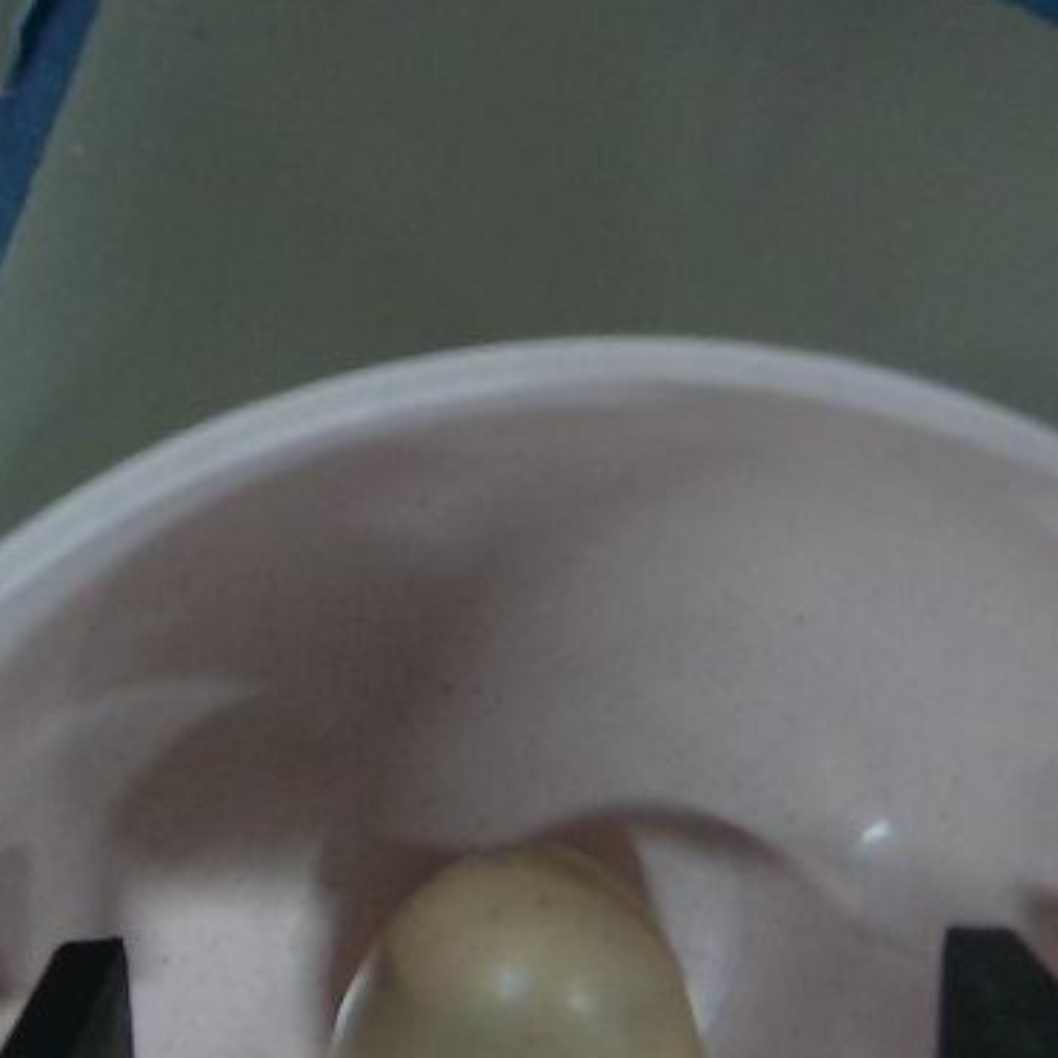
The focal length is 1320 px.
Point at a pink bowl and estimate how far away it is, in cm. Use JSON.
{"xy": [647, 518], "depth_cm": 15.9}
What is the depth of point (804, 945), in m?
0.17
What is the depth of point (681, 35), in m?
0.16
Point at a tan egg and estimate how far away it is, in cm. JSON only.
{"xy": [513, 1022], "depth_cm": 14.0}
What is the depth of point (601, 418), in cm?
15.8
